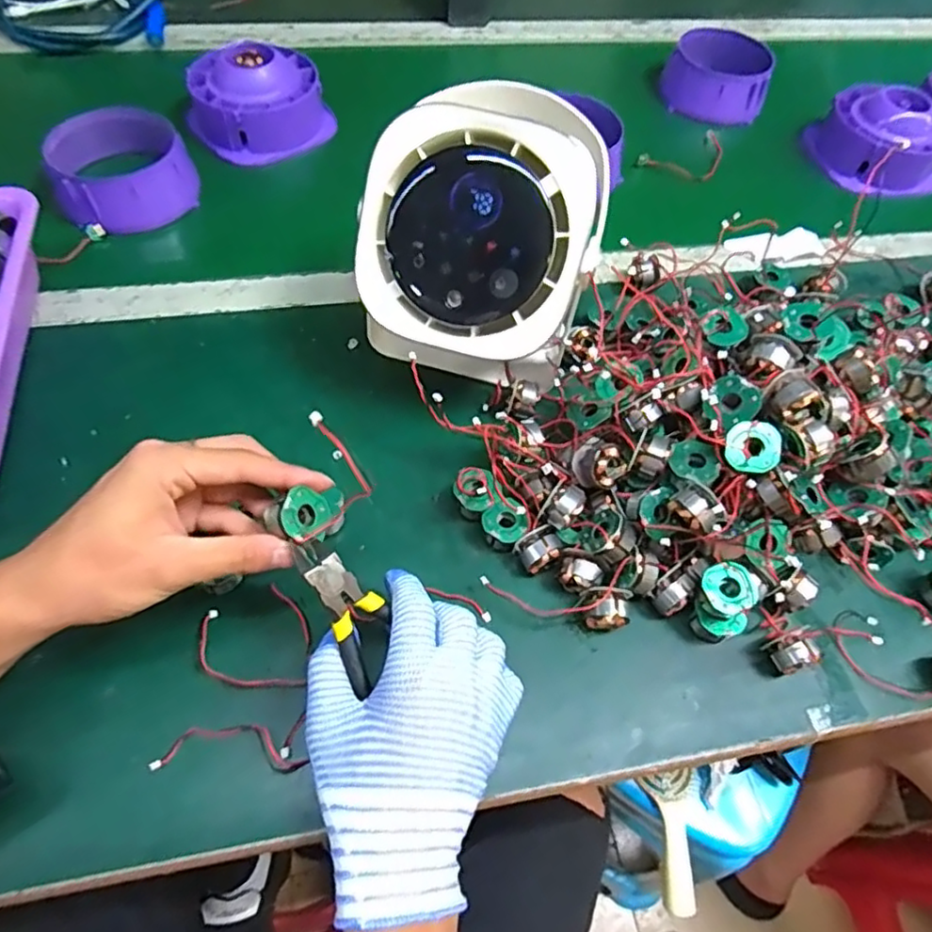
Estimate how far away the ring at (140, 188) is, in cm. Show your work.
Edges: (44, 171), (197, 171)
Real size: about 14.2 cm
Apparent size = 197 - 44 = 153 px
Focal length: about 630 px
Depth = focal length * real size / apparent size = 630 * 14.2 / 153 = 58.5 cm
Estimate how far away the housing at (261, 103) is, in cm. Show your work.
Edges: (187, 118), (336, 119)
Real size: about 15.6 cm
Apparent size = sqrt((336 - 187)^2 + (119 - 118)^2) = 149 px
Depth = focal length * real size / apparent size = 630 * 15.6 / 149 = 66.0 cm
